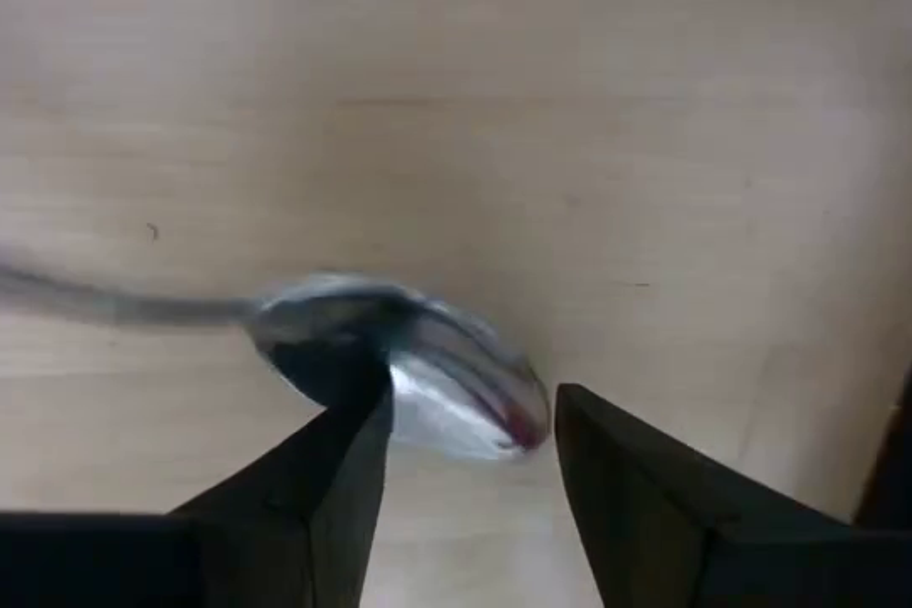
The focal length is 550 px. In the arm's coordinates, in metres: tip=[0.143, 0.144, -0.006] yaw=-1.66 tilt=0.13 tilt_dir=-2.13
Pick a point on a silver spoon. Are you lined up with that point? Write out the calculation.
Silver spoon: at (385, 357)
Spot straight below the gripper: (471, 399)
Error right in the image ~ -0.017 m
Error up in the image ~ 0.012 m
Image right, in the arm's axes = (cos(yaw), sin(yaw)) = (cos(-1.66), sin(-1.66)) = (-0.089, -0.996)
Image up, in the arm's axes = (-sin(yaw), cos(yaw)) = (0.996, -0.089)
Move = error right * image right + error up * image up = -0.017 * (-0.089, -0.996) + 0.012 * (0.996, -0.089) = (0.013, 0.016) m
New position = tip + move = (0.143, 0.144) + (0.013, 0.016) = (0.156, 0.160) m
Distance to move = sqrt(0.013**2 + 0.016**2) = 0.021 m
Lined up (within 0.02 m)? 0.021 >= 0.02, so no
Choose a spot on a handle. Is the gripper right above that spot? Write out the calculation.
Handle: at (31, 286)
Spot straight below the gripper: (471, 399)
Error right in the image ~ -0.081 m
Error up in the image ~ 0.025 m
Image right, in the arm's axes = (cos(yaw), sin(yaw)) = (cos(-1.66), sin(-1.66)) = (-0.089, -0.996)
Image up, in the arm's axes = (-sin(yaw), cos(yaw)) = (0.996, -0.089)
Move = error right * image right + error up * image up = -0.081 * (-0.089, -0.996) + 0.025 * (0.996, -0.089) = (0.032, 0.078) m
New position = tip + move = (0.143, 0.144) + (0.032, 0.078) = (0.175, 0.222) m
Distance to move = sqrt(0.032**2 + 0.078**2) = 0.084 m
Lined up (within 0.02 m)? 0.084 >= 0.02, so no
